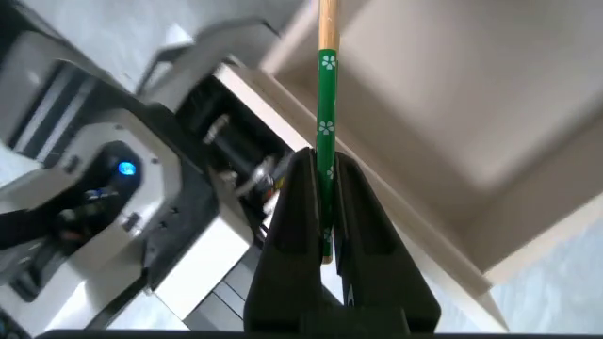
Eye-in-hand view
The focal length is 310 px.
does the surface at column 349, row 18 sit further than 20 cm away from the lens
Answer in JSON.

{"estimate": true}

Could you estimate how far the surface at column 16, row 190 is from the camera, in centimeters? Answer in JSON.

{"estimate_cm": 34}

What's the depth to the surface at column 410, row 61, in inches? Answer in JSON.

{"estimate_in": 17}

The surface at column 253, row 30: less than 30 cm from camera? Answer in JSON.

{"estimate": false}

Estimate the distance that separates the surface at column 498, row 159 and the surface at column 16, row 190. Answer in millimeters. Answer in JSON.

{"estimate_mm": 611}

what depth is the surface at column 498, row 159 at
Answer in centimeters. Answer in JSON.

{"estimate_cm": 45}

